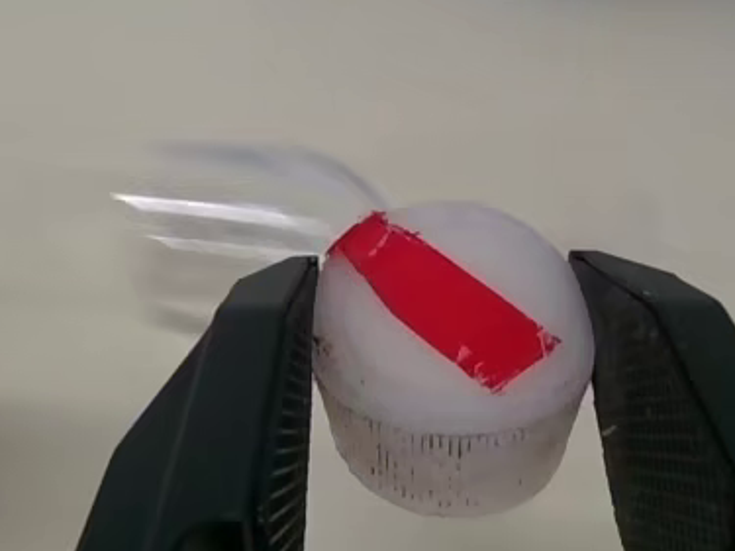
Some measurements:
Prompt: The spot at pixel x=414, y=320 is how far from the camera?
(A) 12.3 centimetres
(B) 4.1 centimetres
(C) 5.9 centimetres
(D) 8.5 centimetres
Response: D

Prompt: distance camera the spot at pixel x=369, y=434
(A) 8.6 centimetres
(B) 15.9 centimetres
Response: A

Prompt: Range to the spot at pixel x=277, y=353?
(A) 4.8 centimetres
(B) 7.3 centimetres
Response: B

Prompt: hey which is further back, the spot at pixel x=265, y=491 or the spot at pixel x=461, y=228
(A) the spot at pixel x=265, y=491
(B) the spot at pixel x=461, y=228
Response: B

Prompt: i need the depth for the spot at pixel x=426, y=387
(A) 15.3 centimetres
(B) 4.4 centimetres
(C) 8.2 centimetres
Response: C

Prompt: The spot at pixel x=140, y=434 is less than 10 centimetres from camera, true?
(A) No
(B) Yes
Response: B

